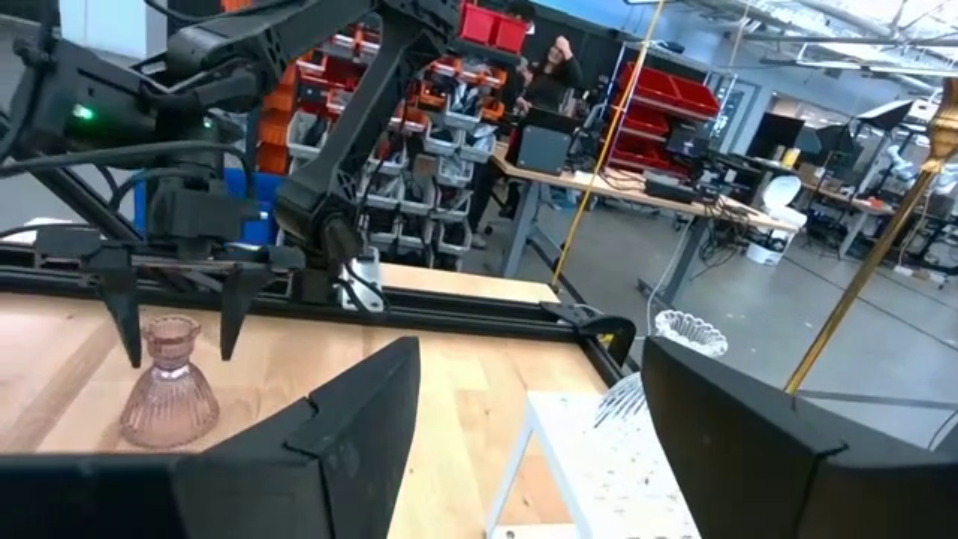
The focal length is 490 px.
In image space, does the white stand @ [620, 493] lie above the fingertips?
no
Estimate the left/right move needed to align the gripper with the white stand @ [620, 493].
right by 2.5 inches
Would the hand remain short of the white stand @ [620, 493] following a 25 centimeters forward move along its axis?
no
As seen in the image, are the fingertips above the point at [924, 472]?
yes
